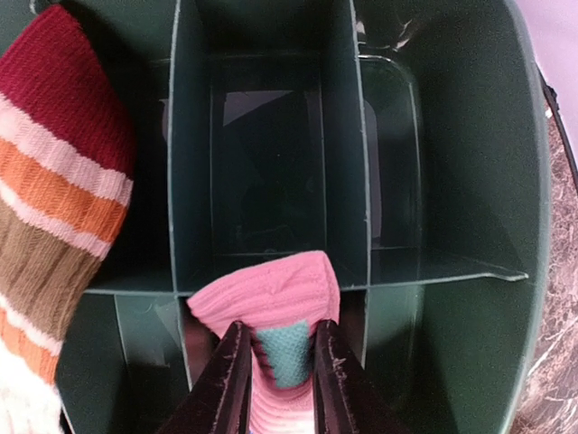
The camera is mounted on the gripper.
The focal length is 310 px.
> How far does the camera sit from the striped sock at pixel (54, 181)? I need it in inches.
3.4 in
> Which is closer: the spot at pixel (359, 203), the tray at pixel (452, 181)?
The spot at pixel (359, 203)
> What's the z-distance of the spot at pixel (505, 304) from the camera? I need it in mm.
93 mm
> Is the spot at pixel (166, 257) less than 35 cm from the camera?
Yes
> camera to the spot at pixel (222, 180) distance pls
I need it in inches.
6.0 in
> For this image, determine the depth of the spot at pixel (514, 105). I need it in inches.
3.3 in
